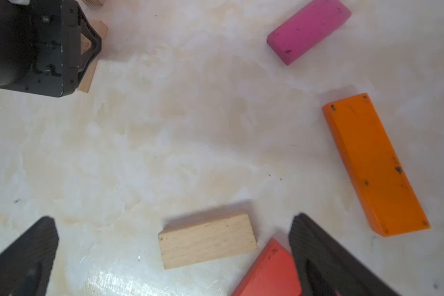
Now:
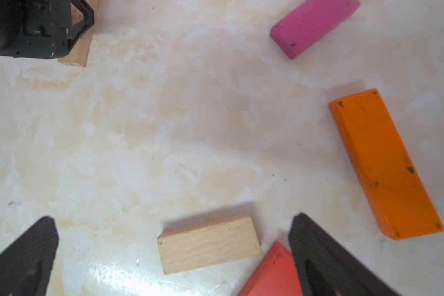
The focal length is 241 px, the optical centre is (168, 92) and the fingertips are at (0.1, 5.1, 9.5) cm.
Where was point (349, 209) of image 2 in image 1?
[341, 207]
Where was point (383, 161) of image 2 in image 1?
[372, 162]
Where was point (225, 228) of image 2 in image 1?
[223, 225]
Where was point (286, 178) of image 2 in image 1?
[281, 177]
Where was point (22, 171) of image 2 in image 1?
[28, 170]
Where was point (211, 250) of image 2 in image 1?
[209, 246]
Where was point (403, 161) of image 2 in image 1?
[391, 161]
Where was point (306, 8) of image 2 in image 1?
[300, 17]
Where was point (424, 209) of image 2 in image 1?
[411, 207]
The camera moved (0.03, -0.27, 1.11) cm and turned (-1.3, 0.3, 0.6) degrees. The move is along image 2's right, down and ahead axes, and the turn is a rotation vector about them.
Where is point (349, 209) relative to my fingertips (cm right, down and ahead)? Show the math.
In image 1: (341, 207)
Lens distortion: small
Without the rotation = (341, 207) rotated by (1.3, -0.3, -0.6) degrees = (338, 198)
Disparity in x = 338 − 349 = -11 px
Pixels from centre = 338 − 168 = 170 px
Depth = (focal length × move right − pixels from centre × move ahead) / disparity = (241 × 0.03 − 170 × 1.11) / (-11) = (7.23 − 188.7) / (-11) = -181.47 / (-11) = 16.5 cm
Right of the camera ≈ 12.4 cm
Down from the camera ≈ 7.5 cm
From the fingertips = (right, down, depth) − fingertips = (12.4, 7.5, 16.5) − (0.1, 5.1, 9.5) = (12.3, 2.4, 7.0) cm
Between the fingers? no
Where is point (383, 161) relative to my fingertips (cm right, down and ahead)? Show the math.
In image 1: (372, 162)
Lens distortion: small
Without the rotation = (372, 162) rotated by (1.3, -0.3, -0.6) degrees = (369, 154)
Disparity in x = 369 − 383 = -14 px
Pixels from centre = 369 − 168 = 201 px
Depth = (focal length × move right − pixels from centre × move ahead) / disparity = (241 × 0.03 − 201 × 1.11) / (-14) = (7.23 − 223.11) / (-14) = -215.88 / (-14) = 15.4 cm
Right of the camera ≈ 13.8 cm
Down from the camera ≈ 4.1 cm
From the fingertips = (right, down, depth) − fingertips = (13.8, 4.1, 15.4) − (0.1, 5.1, 9.5) = (13.7, -1.0, 5.9) cm
Between the fingers? no
